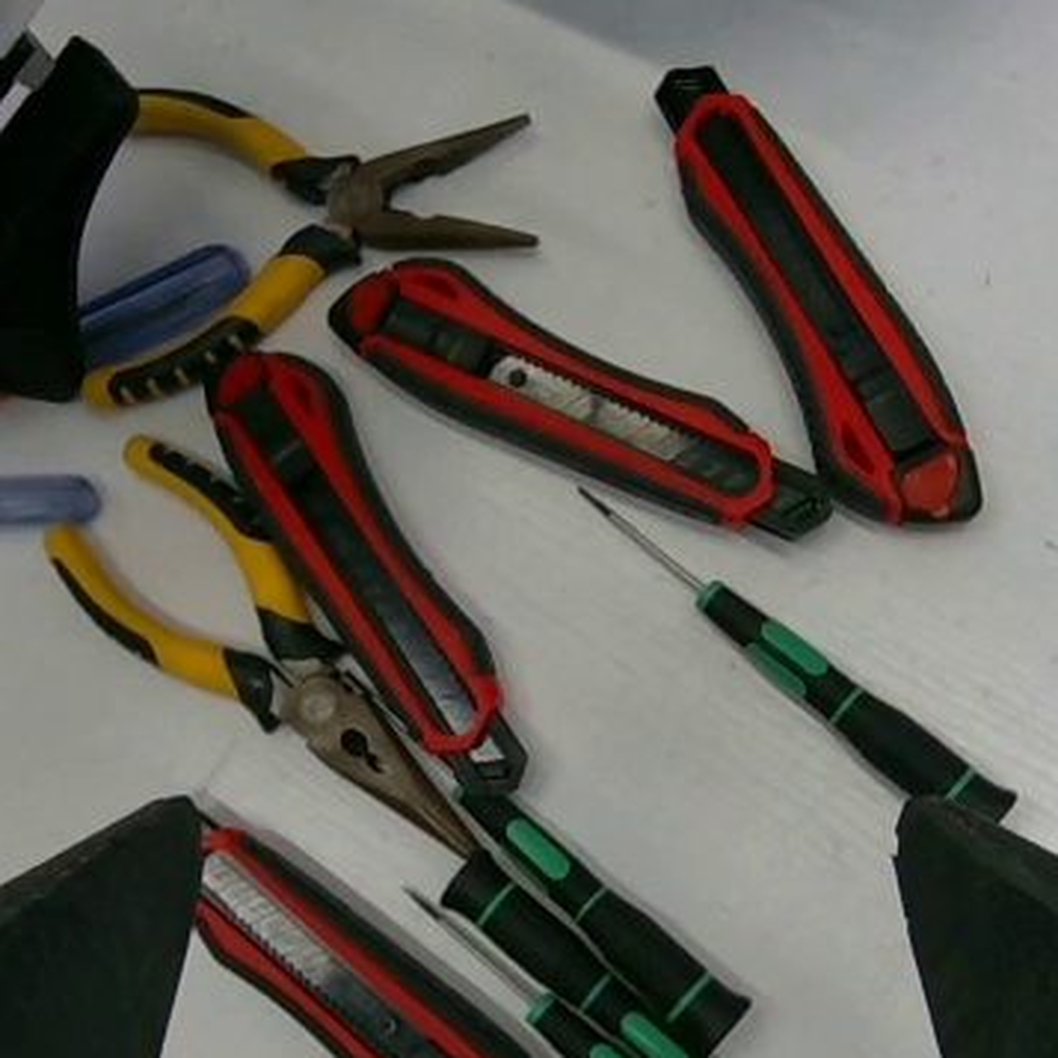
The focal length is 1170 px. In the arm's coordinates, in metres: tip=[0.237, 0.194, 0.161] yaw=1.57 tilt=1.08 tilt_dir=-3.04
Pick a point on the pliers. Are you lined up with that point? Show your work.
Pliers: at (354, 188)
Going straight down, the gripper lands at: (666, 875)
Offset right in the picture ≈ -0.089 m
Offset up in the picture ≈ 0.209 m
Picture right, in the arm's axes = (cos(yaw), sin(yaw)) = (cos(1.57), sin(1.57)) = (0.001, 1.000)
Picture up, in the arm's axes = (-sin(yaw), cos(yaw)) = (-1.000, 0.001)
Move = offset right · picture right + offset up · picture up = -0.089 · (0.001, 1.000) + 0.209 · (-1.000, 0.001) = (-0.209, -0.089) m
New position = tip + move = (0.237, 0.194) + (-0.209, -0.089) = (0.028, 0.105) m
Distance to move = √((-0.209)² + (-0.089)²) = 0.227 m
Lined up (within 0.02 m)? 0.227 ≥ 0.02, so no
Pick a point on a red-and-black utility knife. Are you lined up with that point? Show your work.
Red-and-black utility knife: at (893, 454)
Going straight down, the gripper lands at: (666, 875)
Offset right in the picture ≈ 0.065 m
Offset up in the picture ≈ 0.108 m
Picture right, in the arm's axes = (cos(yaw), sin(yaw)) = (cos(1.57), sin(1.57)) = (0.001, 1.000)
Picture up, in the arm's axes = (-sin(yaw), cos(yaw)) = (-1.000, 0.001)
Move = offset right · picture right + offset up · picture up = 0.065 · (0.001, 1.000) + 0.108 · (-1.000, 0.001) = (-0.108, 0.065) m
New position = tip + move = (0.237, 0.194) + (-0.108, 0.065) = (0.129, 0.259) m
Distance to move = √((-0.108)² + 0.065²) = 0.126 m
Lined up (within 0.02 m)? 0.126 ≥ 0.02, so no
